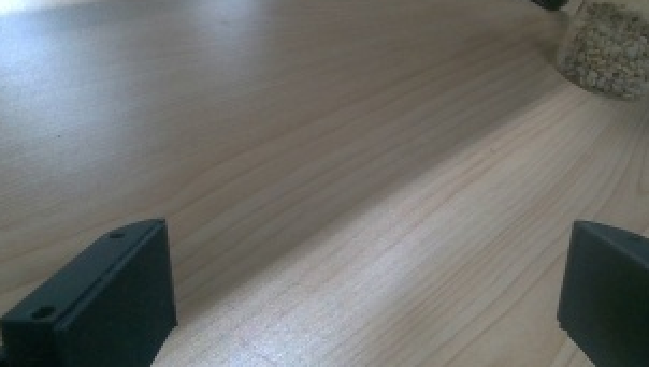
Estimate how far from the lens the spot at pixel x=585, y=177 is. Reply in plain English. Depth: 230 mm.
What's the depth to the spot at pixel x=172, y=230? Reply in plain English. 169 mm or so.
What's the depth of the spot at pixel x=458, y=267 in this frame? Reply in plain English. 176 mm from the camera.
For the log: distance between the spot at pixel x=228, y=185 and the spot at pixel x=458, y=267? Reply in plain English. About 96 mm apart.
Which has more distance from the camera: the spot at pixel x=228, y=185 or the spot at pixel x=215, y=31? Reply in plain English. The spot at pixel x=215, y=31.
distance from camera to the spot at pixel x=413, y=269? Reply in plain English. 172 mm or so.
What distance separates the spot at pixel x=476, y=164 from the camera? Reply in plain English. Its depth is about 224 mm.
